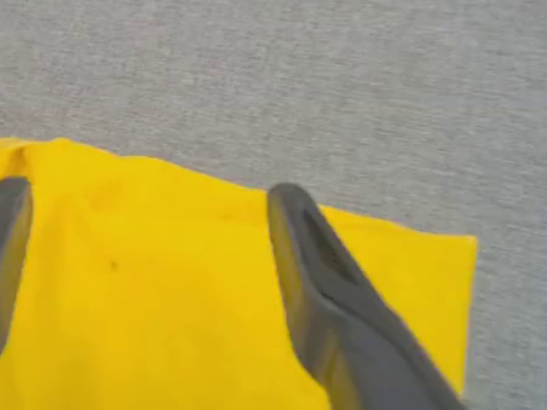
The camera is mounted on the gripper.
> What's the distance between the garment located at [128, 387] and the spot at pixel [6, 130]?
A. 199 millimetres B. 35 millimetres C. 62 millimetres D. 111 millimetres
D
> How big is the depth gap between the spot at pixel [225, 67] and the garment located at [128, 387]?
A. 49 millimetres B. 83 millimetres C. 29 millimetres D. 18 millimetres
A
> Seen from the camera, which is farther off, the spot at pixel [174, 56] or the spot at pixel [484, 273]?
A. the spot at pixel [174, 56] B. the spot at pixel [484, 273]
A
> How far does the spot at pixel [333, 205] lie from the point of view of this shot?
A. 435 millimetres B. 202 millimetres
B
